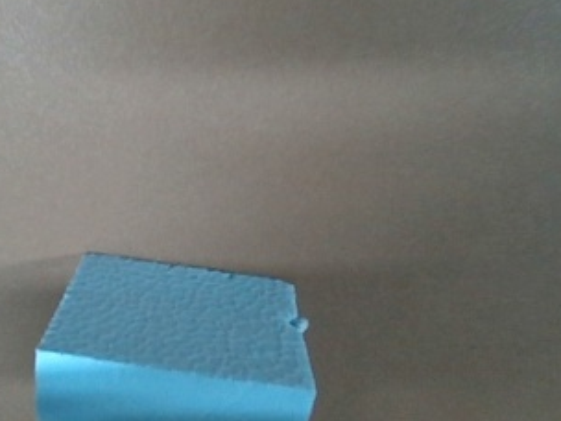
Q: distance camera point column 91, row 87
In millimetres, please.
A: about 176 mm
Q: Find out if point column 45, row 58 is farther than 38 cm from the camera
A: no
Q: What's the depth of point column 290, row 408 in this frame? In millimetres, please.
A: about 141 mm
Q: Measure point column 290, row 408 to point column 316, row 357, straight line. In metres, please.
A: about 0.06 m
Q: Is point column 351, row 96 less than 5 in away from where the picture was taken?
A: no
